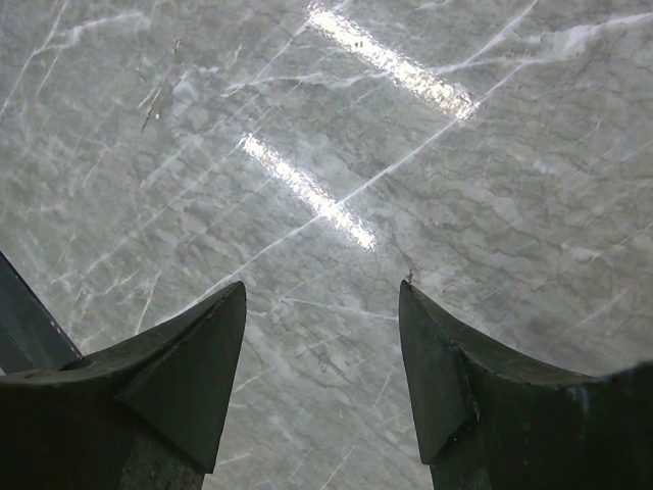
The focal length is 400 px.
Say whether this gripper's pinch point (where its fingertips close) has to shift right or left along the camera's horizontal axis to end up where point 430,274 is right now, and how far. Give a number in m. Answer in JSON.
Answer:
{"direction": "right", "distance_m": 0.061}

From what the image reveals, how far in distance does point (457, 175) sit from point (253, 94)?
0.15 metres

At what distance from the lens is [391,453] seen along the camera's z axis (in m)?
0.26

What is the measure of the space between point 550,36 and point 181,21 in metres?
0.25

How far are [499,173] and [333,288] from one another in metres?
0.12

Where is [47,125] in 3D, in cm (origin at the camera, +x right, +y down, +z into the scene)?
(-27.4, -11.2, 37.9)

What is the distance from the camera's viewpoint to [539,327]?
8.41 inches

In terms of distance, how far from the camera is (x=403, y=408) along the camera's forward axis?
0.25m

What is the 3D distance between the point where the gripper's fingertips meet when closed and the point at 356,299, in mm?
113

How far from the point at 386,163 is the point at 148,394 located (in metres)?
0.19

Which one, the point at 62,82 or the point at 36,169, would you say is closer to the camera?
the point at 62,82

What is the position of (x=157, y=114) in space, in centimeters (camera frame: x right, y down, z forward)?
(-13.9, -10.1, 31.5)

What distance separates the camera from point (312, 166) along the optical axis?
26.1 centimetres

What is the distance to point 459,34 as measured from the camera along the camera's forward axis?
213 mm

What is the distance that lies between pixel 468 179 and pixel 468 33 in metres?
0.08

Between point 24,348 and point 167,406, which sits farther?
point 24,348

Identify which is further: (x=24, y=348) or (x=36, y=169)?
(x=24, y=348)

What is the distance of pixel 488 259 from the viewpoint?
0.22m

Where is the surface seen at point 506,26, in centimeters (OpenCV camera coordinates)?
(8.8, -11.0, 20.2)

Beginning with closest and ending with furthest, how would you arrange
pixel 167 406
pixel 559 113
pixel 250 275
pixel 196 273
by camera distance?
pixel 167 406, pixel 559 113, pixel 250 275, pixel 196 273

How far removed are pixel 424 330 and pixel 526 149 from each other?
0.479ft

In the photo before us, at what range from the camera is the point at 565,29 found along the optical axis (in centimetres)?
19.2

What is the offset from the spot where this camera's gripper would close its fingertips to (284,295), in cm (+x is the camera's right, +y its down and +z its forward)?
(-3.0, 1.9, 13.4)

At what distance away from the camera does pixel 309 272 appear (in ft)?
0.89

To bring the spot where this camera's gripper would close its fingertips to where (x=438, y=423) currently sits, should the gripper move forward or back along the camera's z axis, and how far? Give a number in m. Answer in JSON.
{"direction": "back", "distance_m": 0.058}

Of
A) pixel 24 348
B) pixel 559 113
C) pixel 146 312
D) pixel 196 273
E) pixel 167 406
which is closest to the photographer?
pixel 167 406

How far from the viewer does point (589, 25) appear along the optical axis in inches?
7.39
